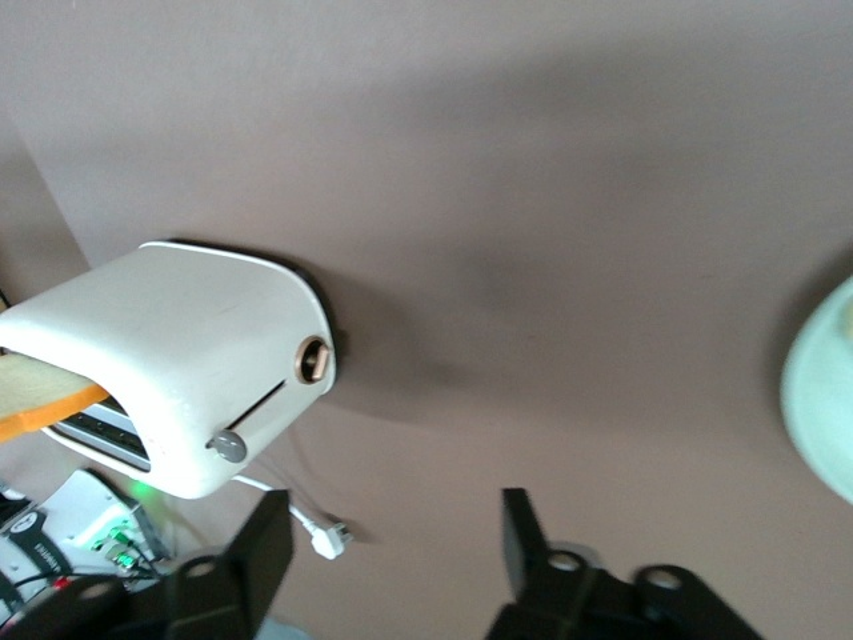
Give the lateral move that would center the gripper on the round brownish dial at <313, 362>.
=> For the fingers to line up with the round brownish dial at <313, 362>, the hand should shift 3.4 inches to the left.
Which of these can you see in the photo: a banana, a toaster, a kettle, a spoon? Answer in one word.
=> Toaster
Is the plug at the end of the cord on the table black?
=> No, the plug is white.
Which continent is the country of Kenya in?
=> Kenya is in Africa.
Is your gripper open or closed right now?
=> My gripper is open, with a wide gap between its two fingers.
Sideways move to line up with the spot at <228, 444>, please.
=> The sideways correction needed to align the end effector with the spot at <228, 444> is 4.8 inches to the left.
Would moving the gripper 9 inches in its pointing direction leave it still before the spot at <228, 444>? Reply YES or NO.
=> NO.
